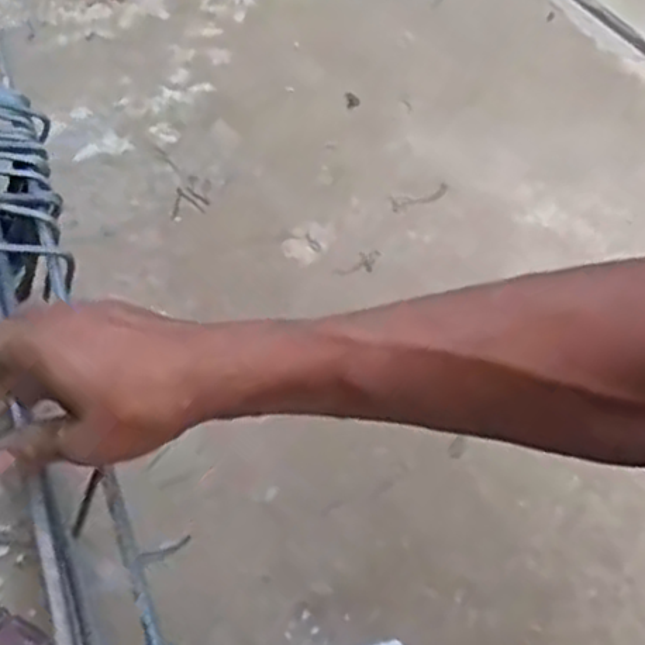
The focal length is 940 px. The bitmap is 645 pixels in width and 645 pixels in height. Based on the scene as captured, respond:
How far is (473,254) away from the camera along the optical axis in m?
0.89

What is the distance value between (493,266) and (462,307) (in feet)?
1.64

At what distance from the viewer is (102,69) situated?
3.615 feet

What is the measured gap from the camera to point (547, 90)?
106.1 centimetres

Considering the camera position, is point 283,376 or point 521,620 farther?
point 521,620

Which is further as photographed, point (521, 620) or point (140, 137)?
point (140, 137)

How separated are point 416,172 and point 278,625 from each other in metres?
0.48

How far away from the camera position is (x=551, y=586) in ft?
2.19

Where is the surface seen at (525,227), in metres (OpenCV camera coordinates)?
(0.190, -0.090, 0.891)

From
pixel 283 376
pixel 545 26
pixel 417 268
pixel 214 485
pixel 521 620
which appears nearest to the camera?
pixel 283 376

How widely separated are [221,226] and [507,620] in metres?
0.44

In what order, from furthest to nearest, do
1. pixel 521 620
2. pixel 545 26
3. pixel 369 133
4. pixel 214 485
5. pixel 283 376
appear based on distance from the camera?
1. pixel 545 26
2. pixel 369 133
3. pixel 214 485
4. pixel 521 620
5. pixel 283 376

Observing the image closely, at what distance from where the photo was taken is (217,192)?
0.94 m

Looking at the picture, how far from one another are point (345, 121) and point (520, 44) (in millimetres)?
253

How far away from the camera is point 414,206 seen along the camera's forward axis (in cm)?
92.0

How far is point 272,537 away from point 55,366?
310 mm

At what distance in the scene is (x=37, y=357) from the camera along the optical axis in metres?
0.43

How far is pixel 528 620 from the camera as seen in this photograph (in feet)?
2.13

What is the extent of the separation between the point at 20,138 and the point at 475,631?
1.532 feet

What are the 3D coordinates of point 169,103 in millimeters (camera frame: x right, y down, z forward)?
(-173, -248, 1046)

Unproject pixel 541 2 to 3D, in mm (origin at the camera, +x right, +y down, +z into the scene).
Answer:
(271, -397, 1155)

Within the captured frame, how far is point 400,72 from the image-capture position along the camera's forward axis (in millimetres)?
1059

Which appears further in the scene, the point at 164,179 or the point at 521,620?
the point at 164,179
